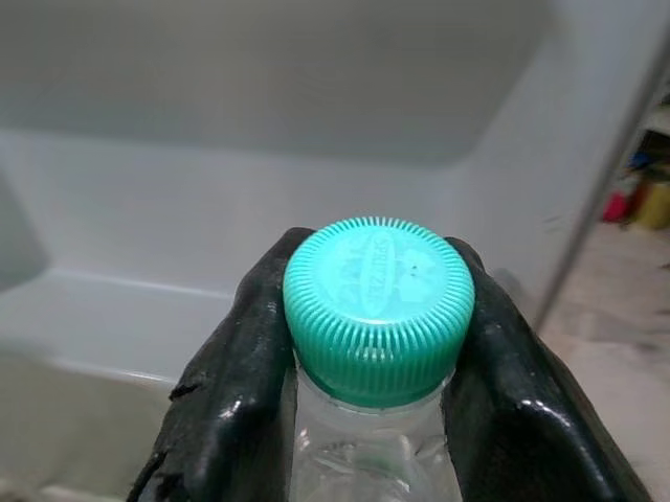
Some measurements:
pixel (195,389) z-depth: 2.3 inches
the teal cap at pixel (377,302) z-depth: 2.6 inches
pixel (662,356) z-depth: 37.1 inches
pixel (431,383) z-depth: 2.7 inches
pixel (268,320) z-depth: 2.6 inches
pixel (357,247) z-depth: 3.0 inches
